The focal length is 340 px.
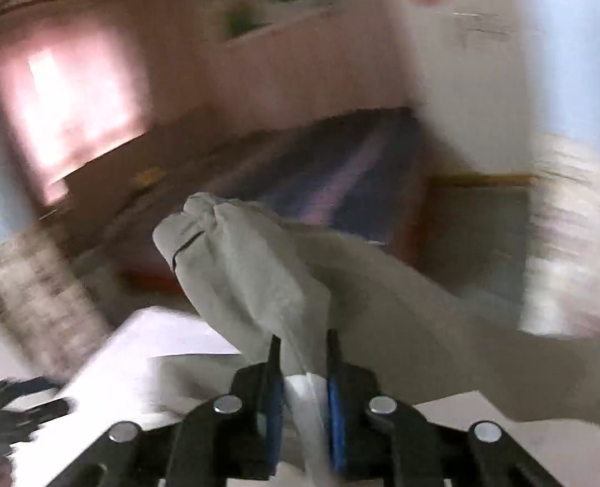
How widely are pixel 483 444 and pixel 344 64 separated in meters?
3.112

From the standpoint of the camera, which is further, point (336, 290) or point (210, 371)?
point (210, 371)

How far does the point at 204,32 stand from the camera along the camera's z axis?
297.2 cm

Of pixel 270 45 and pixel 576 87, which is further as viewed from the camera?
pixel 270 45

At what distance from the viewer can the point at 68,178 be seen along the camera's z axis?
216.8cm

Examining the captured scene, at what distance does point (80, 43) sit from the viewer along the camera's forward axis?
212.4cm

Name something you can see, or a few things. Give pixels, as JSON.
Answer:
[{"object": "garment", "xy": [258, 274]}]

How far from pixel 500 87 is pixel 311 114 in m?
1.806

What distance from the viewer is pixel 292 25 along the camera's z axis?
2.647m

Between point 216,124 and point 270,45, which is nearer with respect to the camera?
point 270,45

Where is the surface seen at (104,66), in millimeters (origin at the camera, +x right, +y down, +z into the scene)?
(-1726, -1564, 2362)

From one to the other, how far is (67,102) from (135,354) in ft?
8.512

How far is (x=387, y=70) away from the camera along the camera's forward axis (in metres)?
2.575

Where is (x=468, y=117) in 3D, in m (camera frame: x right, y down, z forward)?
(1.142, -0.863, 2.016)

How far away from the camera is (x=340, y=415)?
0.279 feet

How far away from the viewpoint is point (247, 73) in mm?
3098

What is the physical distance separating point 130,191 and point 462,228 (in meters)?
2.530

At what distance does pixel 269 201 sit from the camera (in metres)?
1.544
